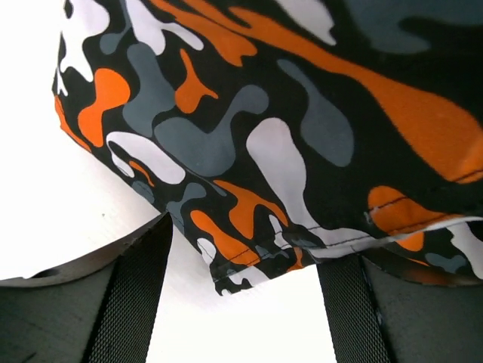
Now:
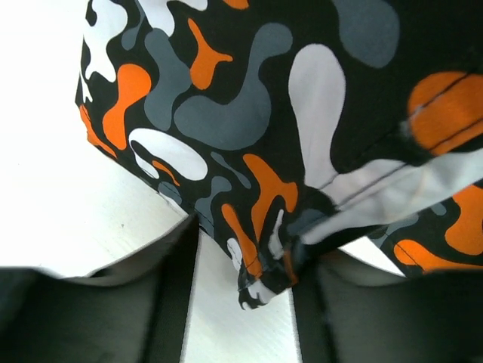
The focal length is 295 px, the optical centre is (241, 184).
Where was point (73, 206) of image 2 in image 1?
[51, 194]
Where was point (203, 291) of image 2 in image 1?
[182, 276]
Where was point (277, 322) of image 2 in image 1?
[248, 303]
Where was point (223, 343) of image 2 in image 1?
[199, 321]
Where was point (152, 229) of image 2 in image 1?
[133, 219]
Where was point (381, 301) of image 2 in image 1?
on the gripper
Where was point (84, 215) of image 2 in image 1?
[63, 203]
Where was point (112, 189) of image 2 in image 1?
[92, 179]
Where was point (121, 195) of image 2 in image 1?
[101, 185]
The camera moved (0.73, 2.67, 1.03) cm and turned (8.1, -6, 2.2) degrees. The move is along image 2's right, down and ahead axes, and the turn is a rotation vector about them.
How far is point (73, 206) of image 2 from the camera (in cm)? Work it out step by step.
Same point in image 1: (51, 194)
Lens distortion: small
With the camera's turn undone = (51, 194) rotated by (-8.1, 6, -2.2) degrees = (91, 241)
Shift in y = 241 - 206 = 35 px
Pixels from centre = 241 - 184 = 57 px
Depth = (focal length * move down - pixels from centre * move ahead) / shift = (295 * 2.67 - 57 * 1.03) / 35 = (787.65 - 58.71) / 35 = 728.94 / 35 = 20.8 cm
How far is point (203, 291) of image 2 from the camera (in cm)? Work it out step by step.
Same point in image 1: (182, 276)
Lens distortion: small
With the camera's turn undone = (182, 276) rotated by (-8.1, 6, -2.2) degrees = (216, 324)
Shift in y = 324 - 291 = 33 px
Pixels from centre = 324 - 184 = 140 px
Depth = (focal length * move down - pixels from centre * move ahead) / shift = (295 * 2.67 - 140 * 1.03) / 33 = (787.65 - 144.2) / 33 = 643.45 / 33 = 19.5 cm
